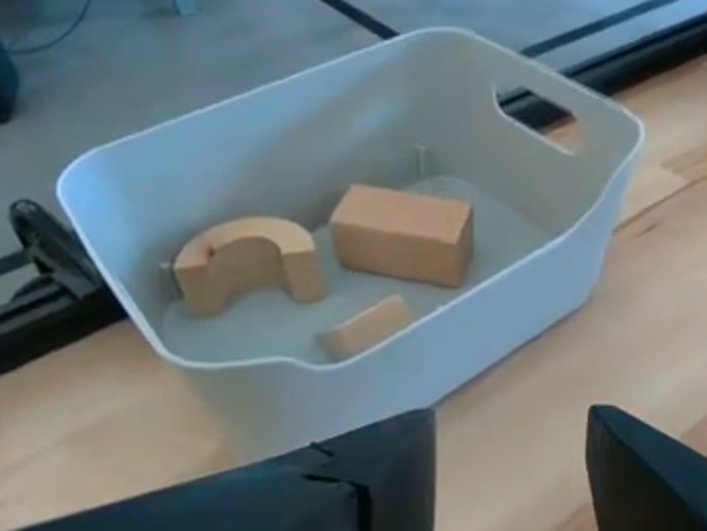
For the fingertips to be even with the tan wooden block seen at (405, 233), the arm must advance 188 mm.
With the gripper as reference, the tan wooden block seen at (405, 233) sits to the left.
